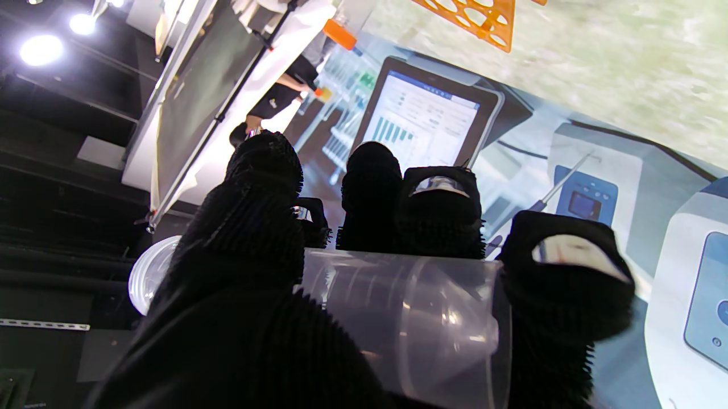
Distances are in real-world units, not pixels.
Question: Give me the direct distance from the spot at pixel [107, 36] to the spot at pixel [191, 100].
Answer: 2.88m

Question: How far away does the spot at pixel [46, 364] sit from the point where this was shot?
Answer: 2.06m

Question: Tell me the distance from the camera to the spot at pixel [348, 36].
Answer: 0.30m

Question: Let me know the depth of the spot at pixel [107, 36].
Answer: 3.59m

